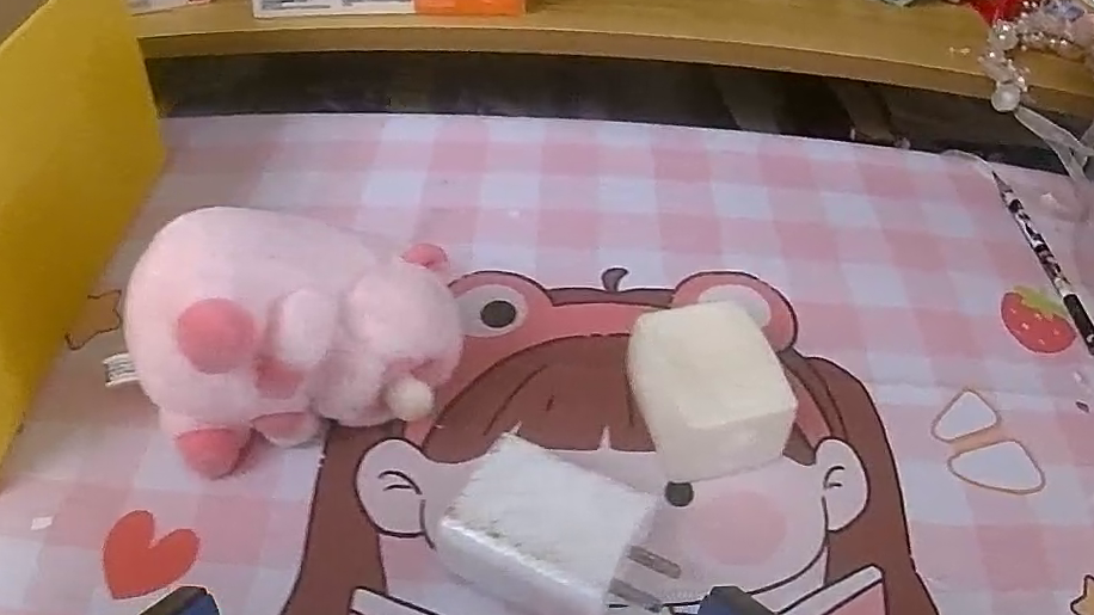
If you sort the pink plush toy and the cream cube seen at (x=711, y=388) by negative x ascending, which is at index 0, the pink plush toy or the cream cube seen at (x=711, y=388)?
the cream cube
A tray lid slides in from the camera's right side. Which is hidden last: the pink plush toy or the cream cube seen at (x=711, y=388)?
the pink plush toy
